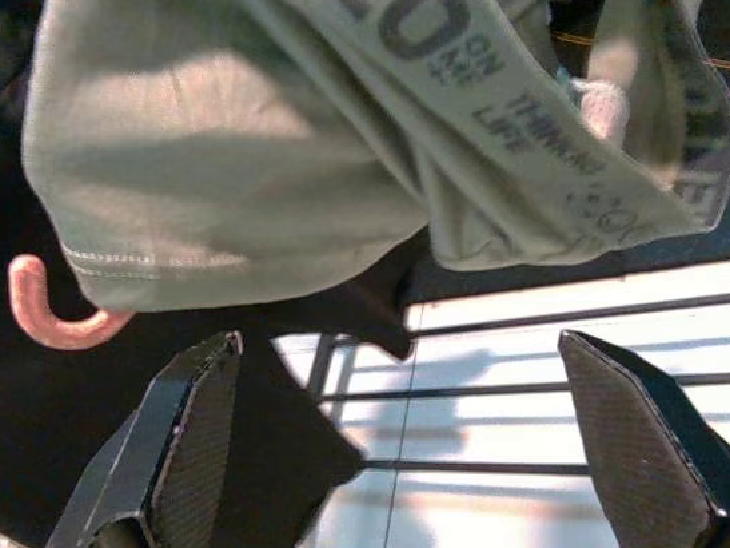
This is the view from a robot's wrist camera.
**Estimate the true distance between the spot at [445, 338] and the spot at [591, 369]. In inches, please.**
roughly 29.8 inches

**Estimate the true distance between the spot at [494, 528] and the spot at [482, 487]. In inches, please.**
roughly 2.1 inches

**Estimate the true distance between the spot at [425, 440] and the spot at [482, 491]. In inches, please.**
roughly 4.2 inches

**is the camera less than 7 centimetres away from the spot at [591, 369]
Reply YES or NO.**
NO

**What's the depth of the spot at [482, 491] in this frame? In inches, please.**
The spot at [482, 491] sits about 28.6 inches away.

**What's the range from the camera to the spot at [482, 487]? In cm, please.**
Maybe 73.1 centimetres.

